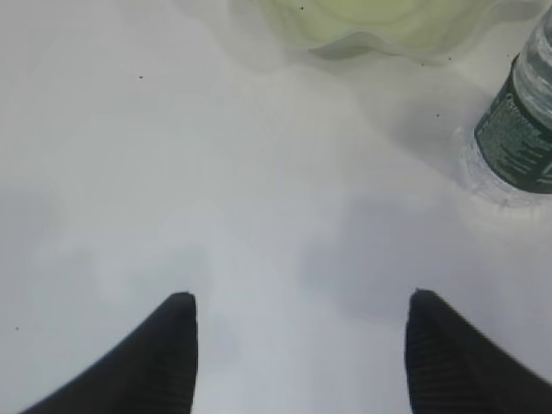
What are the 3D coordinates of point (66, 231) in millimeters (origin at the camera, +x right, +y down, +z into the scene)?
(-117, 14, 292)

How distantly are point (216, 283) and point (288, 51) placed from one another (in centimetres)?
15.8

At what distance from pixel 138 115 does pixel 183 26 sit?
72mm

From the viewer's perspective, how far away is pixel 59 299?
0.912 ft

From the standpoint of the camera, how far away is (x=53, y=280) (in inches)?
11.10

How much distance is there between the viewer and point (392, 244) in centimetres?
27.8

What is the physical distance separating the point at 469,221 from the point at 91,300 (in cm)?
20.9

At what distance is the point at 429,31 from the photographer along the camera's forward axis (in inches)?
12.94

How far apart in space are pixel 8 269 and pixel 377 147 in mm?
217

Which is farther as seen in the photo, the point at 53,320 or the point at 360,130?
the point at 360,130

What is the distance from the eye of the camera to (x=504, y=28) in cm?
32.8

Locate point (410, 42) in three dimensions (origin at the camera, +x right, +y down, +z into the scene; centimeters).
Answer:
(8.7, -10.6, 32.5)

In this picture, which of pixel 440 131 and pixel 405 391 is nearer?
pixel 405 391

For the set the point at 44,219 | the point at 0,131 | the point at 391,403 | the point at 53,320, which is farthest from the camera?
the point at 0,131

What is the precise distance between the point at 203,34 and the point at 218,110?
0.06m

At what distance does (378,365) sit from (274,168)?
12.2 cm

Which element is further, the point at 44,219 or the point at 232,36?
the point at 232,36

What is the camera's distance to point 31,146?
0.31 m

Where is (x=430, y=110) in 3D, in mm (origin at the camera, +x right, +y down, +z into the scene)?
(94, -59, 309)

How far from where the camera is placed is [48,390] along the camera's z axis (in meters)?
0.26

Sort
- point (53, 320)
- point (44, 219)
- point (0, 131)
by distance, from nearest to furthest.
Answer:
point (53, 320)
point (44, 219)
point (0, 131)

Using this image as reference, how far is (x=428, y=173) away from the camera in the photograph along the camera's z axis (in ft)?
0.96

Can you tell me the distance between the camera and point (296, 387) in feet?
0.84
